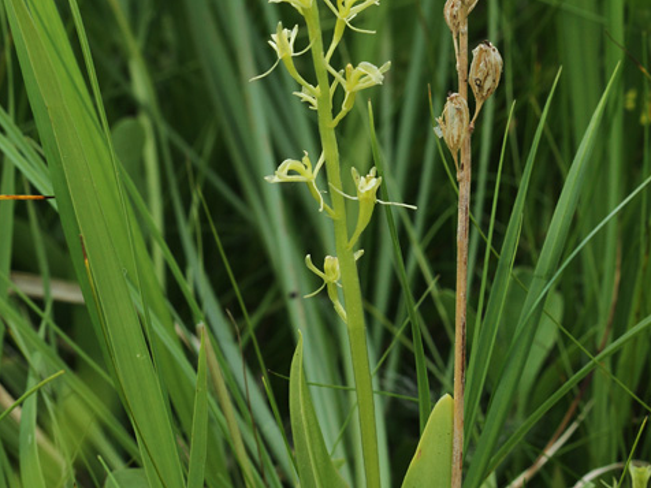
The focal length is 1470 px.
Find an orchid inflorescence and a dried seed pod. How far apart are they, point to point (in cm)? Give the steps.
Orchid inflorescence: at (323, 84), depth ≈ 24.6 cm
Dried seed pod: at (484, 74), depth ≈ 25.3 cm
Offset across the image ≈ 2.8 cm
Depth offset = 25.3 - 24.6 = 0.7 cm
Total distance = √(offset across the image² + depth offset²) = √(2.8² + 0.7²) = 2.9 cm
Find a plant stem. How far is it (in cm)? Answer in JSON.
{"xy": [458, 416], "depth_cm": 25.4}
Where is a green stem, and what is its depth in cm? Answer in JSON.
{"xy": [348, 285], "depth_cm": 25.2}
